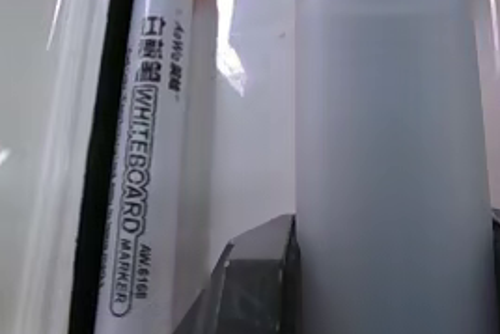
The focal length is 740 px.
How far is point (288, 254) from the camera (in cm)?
8.6
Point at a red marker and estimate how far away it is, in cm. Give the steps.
Pixel: (133, 321)
Edges: (117, 156), (182, 163)
Size in the image = sqrt((182 - 117)**2 + (163 - 156)**2) = 65 px
Real size ~ 1.3 cm
Distance from the camera = focal length * real size / size in the image = 740 * 1.3 / 65 = 14.8 cm
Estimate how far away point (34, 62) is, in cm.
15.8
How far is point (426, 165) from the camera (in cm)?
9.1
